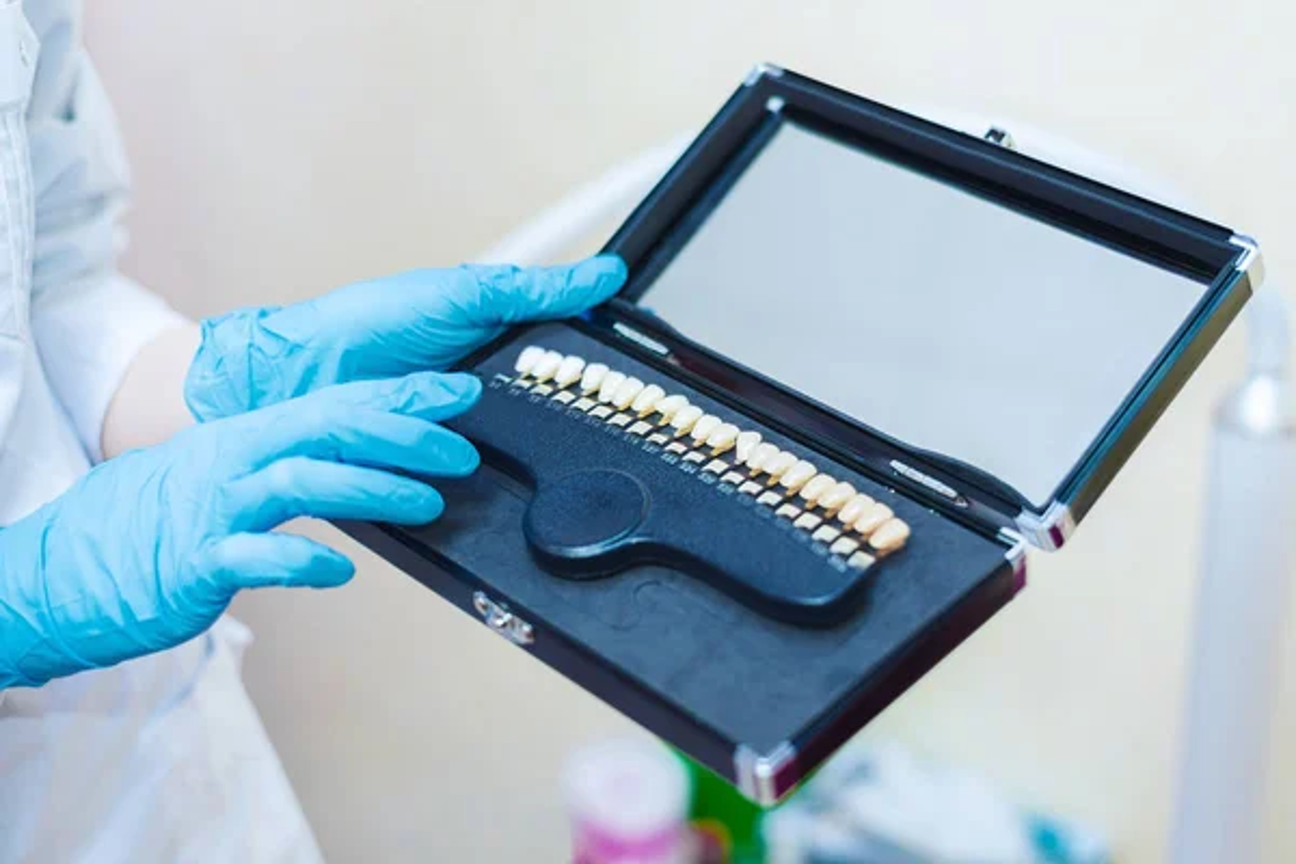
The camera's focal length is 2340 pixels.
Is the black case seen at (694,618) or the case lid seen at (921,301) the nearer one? The black case
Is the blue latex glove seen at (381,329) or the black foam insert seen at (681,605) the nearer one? The black foam insert
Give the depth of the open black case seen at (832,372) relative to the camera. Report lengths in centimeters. 85.6 centimeters
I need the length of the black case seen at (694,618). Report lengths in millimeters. 261 millimeters
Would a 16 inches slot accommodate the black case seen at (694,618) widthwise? Yes
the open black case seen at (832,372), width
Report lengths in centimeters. 19.0 centimeters
